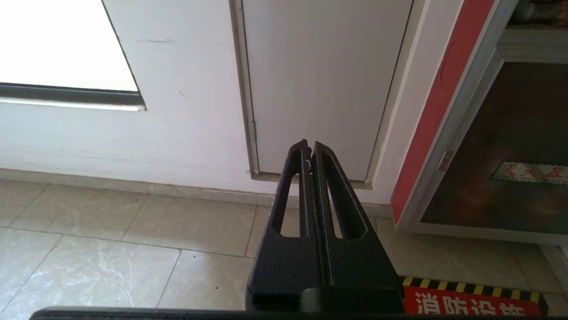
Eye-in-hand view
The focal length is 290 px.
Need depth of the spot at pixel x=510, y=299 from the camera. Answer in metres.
1.128

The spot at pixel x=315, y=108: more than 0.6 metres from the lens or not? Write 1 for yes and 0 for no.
1

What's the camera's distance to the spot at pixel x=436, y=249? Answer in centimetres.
128.7

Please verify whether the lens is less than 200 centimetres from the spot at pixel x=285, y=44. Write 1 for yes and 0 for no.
1

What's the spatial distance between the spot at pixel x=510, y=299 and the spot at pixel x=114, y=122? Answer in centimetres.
177.1

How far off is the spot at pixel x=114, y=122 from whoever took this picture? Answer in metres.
1.236

